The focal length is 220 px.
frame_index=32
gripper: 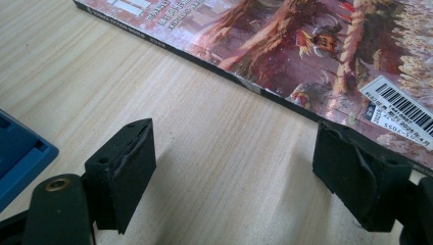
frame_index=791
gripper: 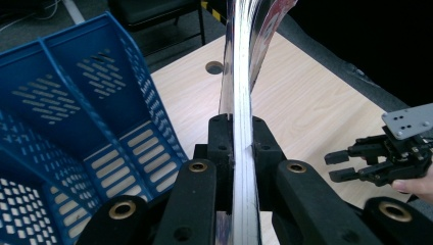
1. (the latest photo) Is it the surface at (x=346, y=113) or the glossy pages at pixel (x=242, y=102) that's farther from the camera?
Of the surface at (x=346, y=113) and the glossy pages at pixel (x=242, y=102), the one with the larger depth is the surface at (x=346, y=113).
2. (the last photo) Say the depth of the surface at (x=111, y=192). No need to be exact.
From where the picture was taken, the surface at (x=111, y=192) is about 17in away.
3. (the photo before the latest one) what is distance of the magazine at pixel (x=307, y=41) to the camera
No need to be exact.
In camera coordinates, the magazine at pixel (x=307, y=41) has a depth of 5in.
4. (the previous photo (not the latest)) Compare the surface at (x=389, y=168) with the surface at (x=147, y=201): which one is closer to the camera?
From the camera's viewpoint, the closer of the surface at (x=389, y=168) and the surface at (x=147, y=201) is the surface at (x=389, y=168).
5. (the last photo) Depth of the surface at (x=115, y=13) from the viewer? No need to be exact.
The camera is separated from the surface at (x=115, y=13) by 44in.
